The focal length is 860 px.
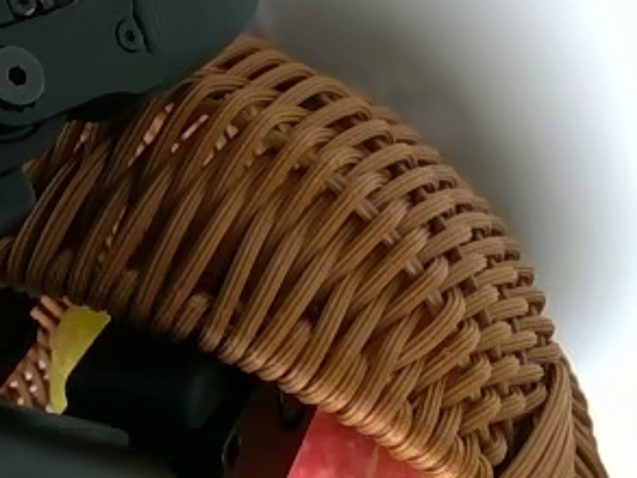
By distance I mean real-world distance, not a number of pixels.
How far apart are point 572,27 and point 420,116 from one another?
0.131ft

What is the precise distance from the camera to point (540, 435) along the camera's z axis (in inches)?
5.99

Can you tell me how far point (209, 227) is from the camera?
0.376ft

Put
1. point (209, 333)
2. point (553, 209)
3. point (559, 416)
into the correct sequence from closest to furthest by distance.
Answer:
1. point (209, 333)
2. point (559, 416)
3. point (553, 209)

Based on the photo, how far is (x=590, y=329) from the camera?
10.21 inches

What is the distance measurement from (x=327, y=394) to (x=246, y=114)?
41mm

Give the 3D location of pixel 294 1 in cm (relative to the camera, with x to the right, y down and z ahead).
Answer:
(-0.6, -5.4, 19.5)

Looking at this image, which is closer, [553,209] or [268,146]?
[268,146]

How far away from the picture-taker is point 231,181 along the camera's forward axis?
0.385ft

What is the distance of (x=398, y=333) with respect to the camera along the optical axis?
0.127 meters

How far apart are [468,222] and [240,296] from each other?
45 millimetres

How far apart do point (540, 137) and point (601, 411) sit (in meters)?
0.115

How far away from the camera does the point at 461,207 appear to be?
145 millimetres

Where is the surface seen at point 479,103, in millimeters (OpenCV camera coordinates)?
(37, -32, 208)

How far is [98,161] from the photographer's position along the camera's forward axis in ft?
0.373

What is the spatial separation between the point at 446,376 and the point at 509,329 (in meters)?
0.017

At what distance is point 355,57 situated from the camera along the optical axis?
204 mm

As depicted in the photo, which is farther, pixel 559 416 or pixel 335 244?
pixel 559 416

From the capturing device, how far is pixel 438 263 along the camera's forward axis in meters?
0.133

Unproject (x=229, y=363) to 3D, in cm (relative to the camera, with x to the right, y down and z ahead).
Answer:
(-1.2, 1.7, 11.4)

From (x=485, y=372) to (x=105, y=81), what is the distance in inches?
3.07

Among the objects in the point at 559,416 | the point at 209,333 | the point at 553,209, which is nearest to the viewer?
the point at 209,333
